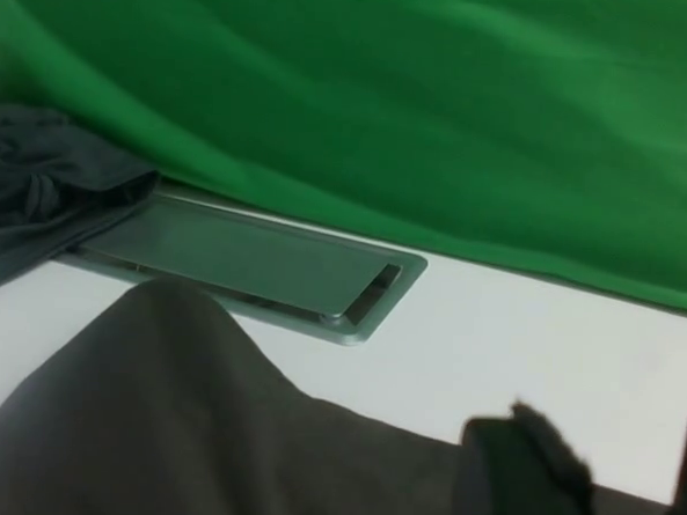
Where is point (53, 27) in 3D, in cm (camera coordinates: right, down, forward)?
(-22.2, -17.8, 78.4)

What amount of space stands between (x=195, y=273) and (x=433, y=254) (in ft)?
0.52

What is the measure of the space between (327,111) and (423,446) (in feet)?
0.87

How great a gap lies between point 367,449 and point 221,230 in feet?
0.83

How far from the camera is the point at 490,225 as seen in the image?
27.02 inches

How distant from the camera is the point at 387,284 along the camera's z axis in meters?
0.67

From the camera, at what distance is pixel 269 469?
456 mm

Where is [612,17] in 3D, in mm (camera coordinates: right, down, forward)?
(149, -135, 608)

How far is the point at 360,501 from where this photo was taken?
461mm

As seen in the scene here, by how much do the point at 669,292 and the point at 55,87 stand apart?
460 millimetres

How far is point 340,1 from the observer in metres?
0.67

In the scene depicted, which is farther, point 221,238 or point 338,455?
point 221,238

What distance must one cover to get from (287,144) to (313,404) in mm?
248

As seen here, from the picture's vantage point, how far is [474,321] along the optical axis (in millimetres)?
640

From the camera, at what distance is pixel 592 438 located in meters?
0.55

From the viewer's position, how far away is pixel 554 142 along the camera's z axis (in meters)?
0.65

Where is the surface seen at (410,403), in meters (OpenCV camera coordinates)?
(0.035, 0.077, 0.570)

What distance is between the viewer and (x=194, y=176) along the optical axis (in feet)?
2.52

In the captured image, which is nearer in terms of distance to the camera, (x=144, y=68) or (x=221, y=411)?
(x=221, y=411)

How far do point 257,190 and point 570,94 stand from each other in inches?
9.07
